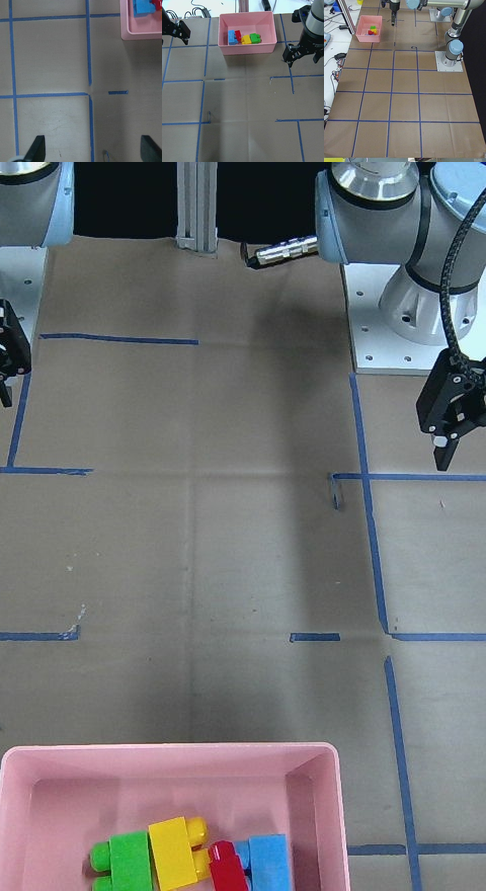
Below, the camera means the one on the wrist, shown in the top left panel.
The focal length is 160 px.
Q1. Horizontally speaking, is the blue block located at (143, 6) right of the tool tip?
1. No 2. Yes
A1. 2.

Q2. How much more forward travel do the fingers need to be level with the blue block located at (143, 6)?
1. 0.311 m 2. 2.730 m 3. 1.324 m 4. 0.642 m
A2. 1.

